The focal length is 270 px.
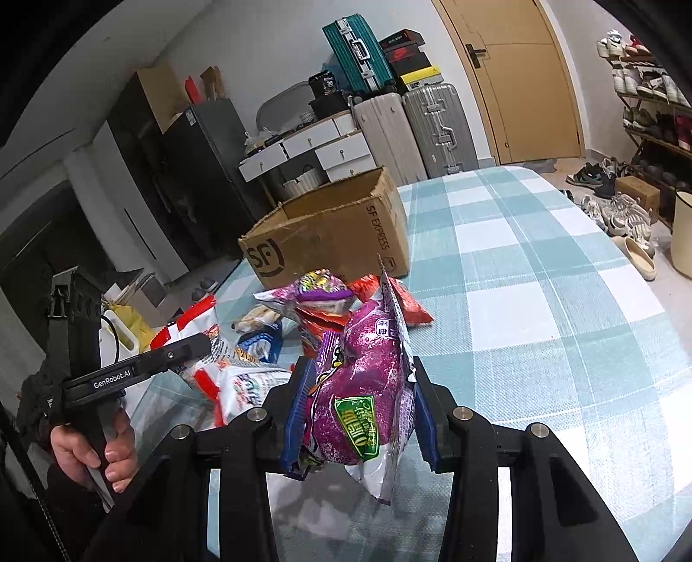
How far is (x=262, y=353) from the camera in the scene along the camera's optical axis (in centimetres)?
26.5

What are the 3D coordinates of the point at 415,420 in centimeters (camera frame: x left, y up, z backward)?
(-2.1, -4.6, -9.1)

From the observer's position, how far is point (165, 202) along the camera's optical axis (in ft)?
7.725

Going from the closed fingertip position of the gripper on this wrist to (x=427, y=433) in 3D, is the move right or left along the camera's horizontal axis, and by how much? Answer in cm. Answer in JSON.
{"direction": "right", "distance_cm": 2.1}

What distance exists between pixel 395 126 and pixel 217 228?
197.5cm

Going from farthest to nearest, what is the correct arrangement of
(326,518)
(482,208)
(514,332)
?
(482,208) → (514,332) → (326,518)

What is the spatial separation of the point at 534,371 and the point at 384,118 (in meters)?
1.953

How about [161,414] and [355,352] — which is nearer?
[355,352]

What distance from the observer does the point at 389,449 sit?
86 millimetres

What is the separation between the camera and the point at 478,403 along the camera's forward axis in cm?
16.3

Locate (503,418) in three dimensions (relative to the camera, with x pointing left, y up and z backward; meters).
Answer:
(-0.098, -0.081, -0.146)

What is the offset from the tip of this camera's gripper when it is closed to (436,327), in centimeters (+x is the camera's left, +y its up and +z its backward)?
(-7.1, 1.0, -10.7)

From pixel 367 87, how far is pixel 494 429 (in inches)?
83.46

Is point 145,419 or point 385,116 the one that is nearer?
point 145,419

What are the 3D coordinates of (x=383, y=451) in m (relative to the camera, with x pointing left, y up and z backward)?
(-0.009, -0.056, -0.086)

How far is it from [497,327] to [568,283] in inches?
3.89

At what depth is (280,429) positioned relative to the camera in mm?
73

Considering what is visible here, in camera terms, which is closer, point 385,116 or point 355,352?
point 355,352

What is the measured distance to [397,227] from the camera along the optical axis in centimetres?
29.8

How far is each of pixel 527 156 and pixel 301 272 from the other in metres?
2.912

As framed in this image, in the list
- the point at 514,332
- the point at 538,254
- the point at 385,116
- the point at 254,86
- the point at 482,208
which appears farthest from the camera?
the point at 254,86

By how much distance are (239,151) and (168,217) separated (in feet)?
4.328

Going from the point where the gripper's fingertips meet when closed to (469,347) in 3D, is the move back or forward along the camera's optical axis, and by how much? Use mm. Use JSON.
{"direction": "forward", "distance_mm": 76}

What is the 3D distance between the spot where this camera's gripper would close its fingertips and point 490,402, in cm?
10.3

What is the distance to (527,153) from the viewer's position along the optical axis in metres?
2.042

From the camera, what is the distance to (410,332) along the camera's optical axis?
245 millimetres

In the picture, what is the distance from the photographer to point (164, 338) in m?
0.187
